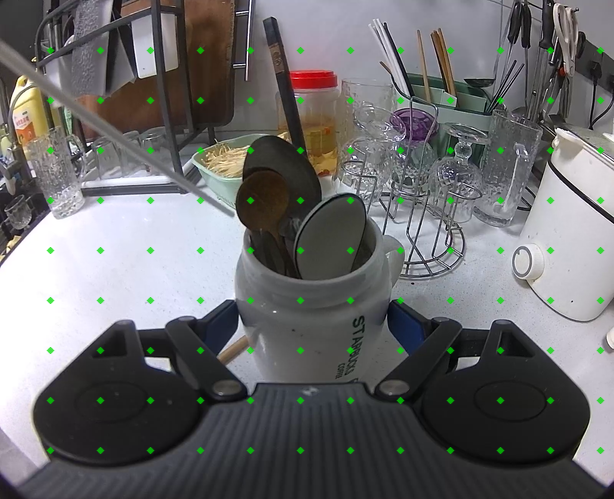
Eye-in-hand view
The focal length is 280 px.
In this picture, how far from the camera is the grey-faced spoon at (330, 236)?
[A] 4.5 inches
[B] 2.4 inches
[A] 4.5 inches
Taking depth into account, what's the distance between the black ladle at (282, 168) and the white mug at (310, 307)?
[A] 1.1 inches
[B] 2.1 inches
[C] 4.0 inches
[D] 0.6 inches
[B] 2.1 inches
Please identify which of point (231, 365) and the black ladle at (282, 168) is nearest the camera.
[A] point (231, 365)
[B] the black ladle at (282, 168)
[B] the black ladle at (282, 168)
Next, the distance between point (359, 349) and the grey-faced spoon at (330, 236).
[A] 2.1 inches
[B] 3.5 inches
[A] 2.1 inches
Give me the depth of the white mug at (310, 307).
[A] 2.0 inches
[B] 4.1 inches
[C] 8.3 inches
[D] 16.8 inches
[B] 4.1 inches
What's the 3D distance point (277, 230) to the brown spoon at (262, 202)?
0.6 inches.
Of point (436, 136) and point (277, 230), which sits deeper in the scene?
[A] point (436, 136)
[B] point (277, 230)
[A] point (436, 136)
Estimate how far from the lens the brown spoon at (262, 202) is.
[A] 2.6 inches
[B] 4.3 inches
[B] 4.3 inches
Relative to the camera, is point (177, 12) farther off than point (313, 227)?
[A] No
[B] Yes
[B] Yes
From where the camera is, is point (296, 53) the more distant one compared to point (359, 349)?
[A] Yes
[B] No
[A] Yes
